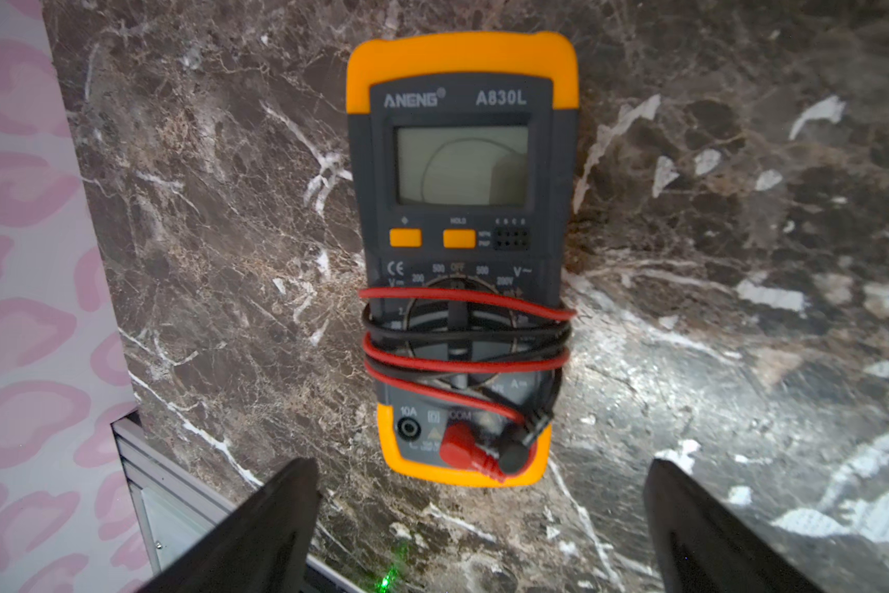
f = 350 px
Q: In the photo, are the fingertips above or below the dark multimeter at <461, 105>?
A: below
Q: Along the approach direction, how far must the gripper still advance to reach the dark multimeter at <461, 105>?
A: 4.6 centimetres
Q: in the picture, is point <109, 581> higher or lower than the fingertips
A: lower
